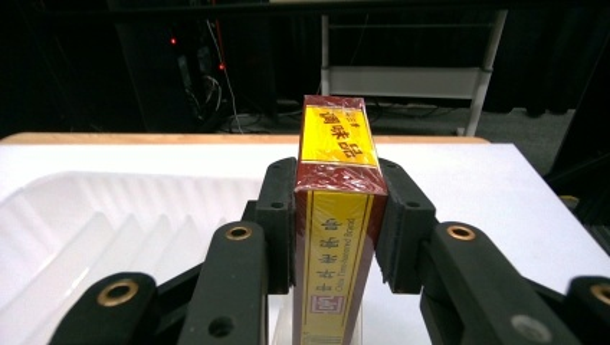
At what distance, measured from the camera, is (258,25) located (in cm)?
162.5

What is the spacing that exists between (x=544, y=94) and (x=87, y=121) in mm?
2580

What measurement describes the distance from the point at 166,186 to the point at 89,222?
0.211ft

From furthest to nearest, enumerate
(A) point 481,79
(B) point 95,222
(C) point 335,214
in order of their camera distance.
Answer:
(A) point 481,79, (B) point 95,222, (C) point 335,214

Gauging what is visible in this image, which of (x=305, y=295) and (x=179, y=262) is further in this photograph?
(x=179, y=262)

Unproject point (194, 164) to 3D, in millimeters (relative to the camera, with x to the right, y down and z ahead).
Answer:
(-139, -10, 396)

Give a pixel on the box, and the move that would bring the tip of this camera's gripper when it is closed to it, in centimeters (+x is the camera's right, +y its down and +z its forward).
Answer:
(337, 216), offset (-0.1, 0.4, -3.5)

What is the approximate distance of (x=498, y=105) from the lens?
81.06 inches

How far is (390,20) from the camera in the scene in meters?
1.611

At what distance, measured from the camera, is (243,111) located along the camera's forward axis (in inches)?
81.20

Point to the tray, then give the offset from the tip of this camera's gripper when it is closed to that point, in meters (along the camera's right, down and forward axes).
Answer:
(94, 237), offset (-0.162, 0.041, 0.113)

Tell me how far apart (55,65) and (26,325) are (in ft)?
4.784

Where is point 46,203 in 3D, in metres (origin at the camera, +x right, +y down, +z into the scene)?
(-0.186, 0.023, 0.224)

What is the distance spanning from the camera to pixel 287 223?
2.85 inches

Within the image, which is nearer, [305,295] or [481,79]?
[305,295]

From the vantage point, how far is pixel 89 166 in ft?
1.350

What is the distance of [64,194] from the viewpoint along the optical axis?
22.9cm

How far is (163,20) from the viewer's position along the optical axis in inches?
44.70

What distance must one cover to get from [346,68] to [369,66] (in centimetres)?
12.1
